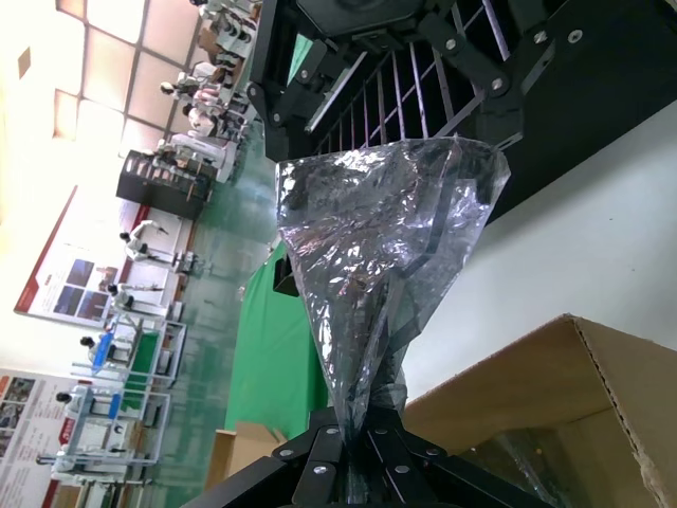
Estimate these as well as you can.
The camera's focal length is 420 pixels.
camera to the surface at (197,288) longer than camera to the surface at (106,369)?
Answer:
Yep.
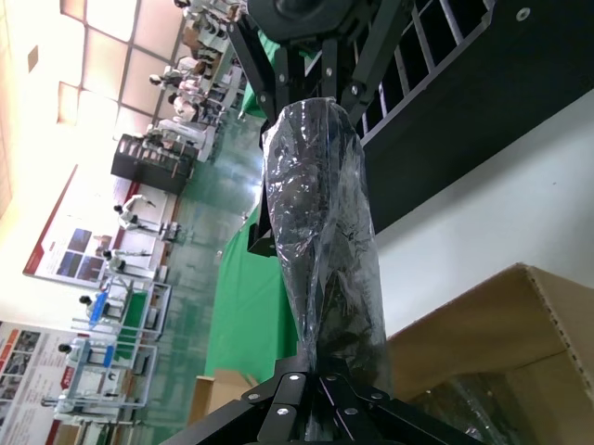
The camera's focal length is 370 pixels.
camera to the surface at (590,242) longer than camera to the surface at (98,92)?
Answer:
Nope.
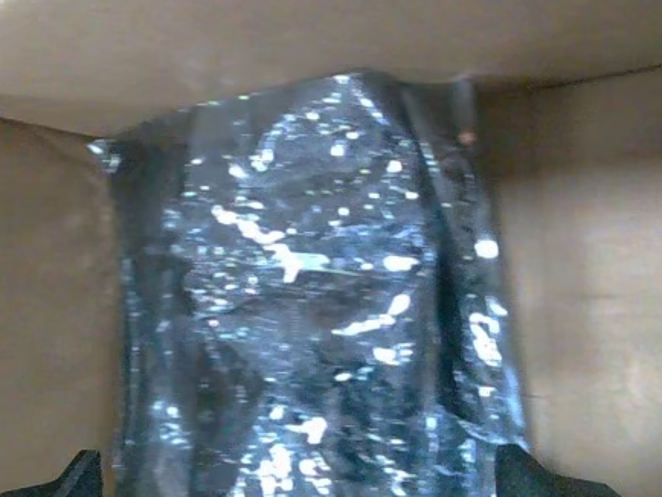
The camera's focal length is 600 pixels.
camera to the surface at (583,221) longer than camera to the surface at (150,392)?
Answer:
Nope.
